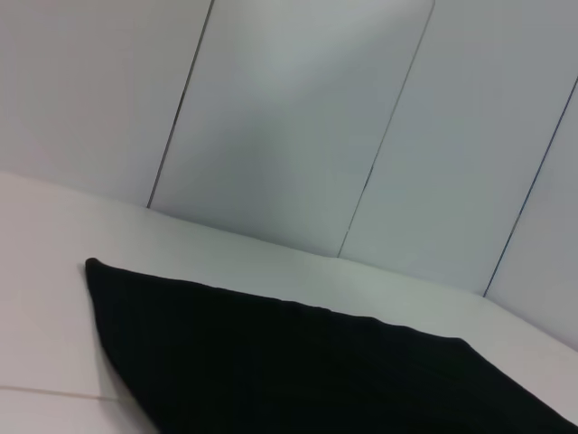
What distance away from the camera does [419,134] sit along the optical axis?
1058 mm

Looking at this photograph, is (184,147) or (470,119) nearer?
(184,147)

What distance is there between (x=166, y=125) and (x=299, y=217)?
0.965 ft

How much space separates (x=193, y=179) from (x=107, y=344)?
1.778ft

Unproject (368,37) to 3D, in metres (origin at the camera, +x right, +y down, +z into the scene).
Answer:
(0.150, -0.321, 0.971)

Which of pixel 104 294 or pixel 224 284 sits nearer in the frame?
pixel 104 294

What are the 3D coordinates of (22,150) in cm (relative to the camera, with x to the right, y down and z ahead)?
(-39.2, -10.5, 83.6)

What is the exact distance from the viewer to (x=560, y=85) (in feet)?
3.700

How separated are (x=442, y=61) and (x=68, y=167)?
0.687m

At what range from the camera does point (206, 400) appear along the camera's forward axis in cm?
39.5

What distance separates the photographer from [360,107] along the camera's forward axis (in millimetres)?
1003

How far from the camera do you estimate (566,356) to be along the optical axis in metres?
0.948

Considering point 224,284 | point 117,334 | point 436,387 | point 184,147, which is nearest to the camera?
point 117,334

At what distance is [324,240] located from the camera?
1.055 metres

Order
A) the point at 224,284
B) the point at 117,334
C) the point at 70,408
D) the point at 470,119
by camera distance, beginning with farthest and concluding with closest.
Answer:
the point at 470,119, the point at 224,284, the point at 117,334, the point at 70,408

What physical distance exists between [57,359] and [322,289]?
480mm

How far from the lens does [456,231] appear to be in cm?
115.2

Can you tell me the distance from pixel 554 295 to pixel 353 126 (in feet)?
1.697

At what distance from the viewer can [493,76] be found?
1073mm

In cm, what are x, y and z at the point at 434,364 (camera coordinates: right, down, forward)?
(17.6, 16.8, 64.4)

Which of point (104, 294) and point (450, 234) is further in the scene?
point (450, 234)

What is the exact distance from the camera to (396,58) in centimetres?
99.8

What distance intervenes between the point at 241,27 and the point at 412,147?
39.6cm
